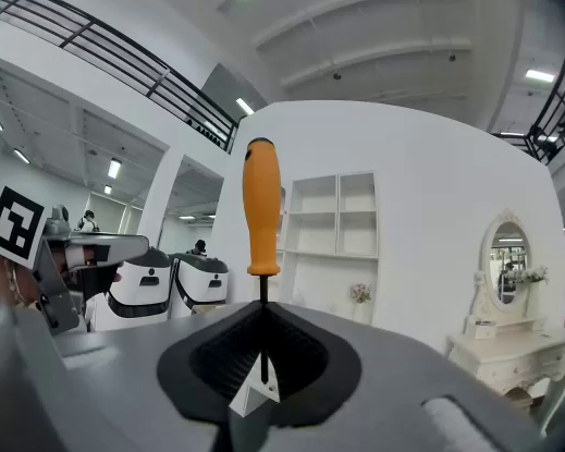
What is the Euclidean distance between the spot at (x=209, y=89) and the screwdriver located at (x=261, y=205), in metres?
They're about 4.691 m apart.

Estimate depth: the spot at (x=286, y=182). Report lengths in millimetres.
1438 mm from the camera.

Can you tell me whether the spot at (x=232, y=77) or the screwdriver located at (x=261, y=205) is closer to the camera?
The nearer one is the screwdriver located at (x=261, y=205).

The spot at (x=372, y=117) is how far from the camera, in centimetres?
I'd say 141.2 cm.

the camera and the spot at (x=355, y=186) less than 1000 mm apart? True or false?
false

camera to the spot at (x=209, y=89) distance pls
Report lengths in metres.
Roughly 3.011 m from the viewpoint.

